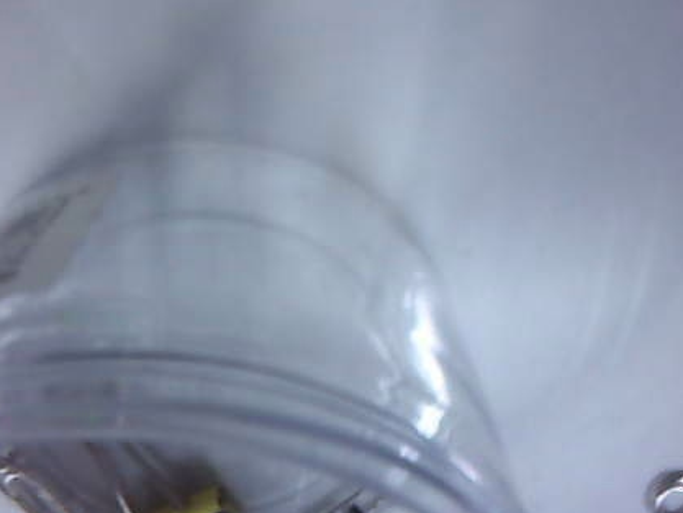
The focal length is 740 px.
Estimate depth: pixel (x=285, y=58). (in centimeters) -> Maybe 11.5 cm.
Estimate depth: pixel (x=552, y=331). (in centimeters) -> Maybe 14.2 cm.
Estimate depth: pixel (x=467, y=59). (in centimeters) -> Maybe 11.6 cm.
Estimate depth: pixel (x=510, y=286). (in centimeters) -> Maybe 13.6 cm.
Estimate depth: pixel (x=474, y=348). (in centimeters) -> Maybe 14.3 cm.
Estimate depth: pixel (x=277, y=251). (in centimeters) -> Maybe 13.3 cm.
